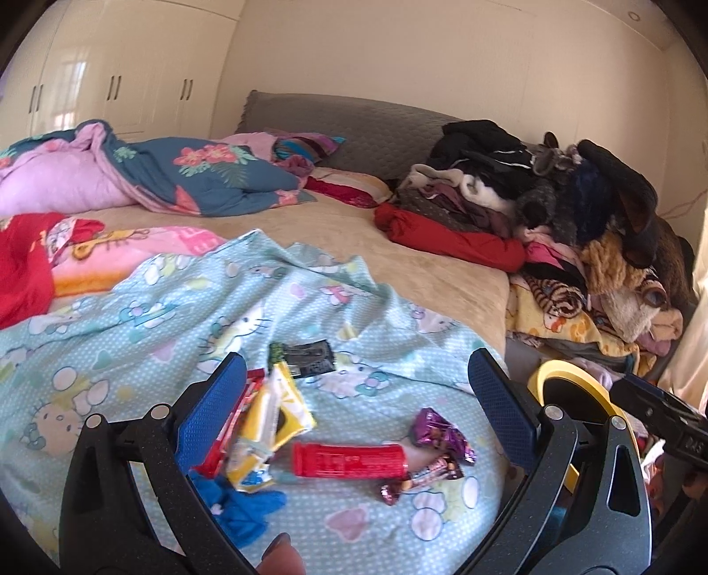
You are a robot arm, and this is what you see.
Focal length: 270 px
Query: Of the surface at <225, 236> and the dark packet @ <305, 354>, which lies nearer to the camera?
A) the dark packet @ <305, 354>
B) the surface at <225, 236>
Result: A
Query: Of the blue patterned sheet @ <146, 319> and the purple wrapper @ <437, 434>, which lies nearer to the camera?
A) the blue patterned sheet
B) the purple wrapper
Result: B
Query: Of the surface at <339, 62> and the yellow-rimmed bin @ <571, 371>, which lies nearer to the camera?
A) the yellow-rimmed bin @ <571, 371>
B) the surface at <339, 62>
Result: A
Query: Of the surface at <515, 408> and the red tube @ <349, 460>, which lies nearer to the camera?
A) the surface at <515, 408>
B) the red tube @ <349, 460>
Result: A
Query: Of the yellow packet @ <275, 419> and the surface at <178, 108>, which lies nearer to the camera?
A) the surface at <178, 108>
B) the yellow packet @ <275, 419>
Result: B
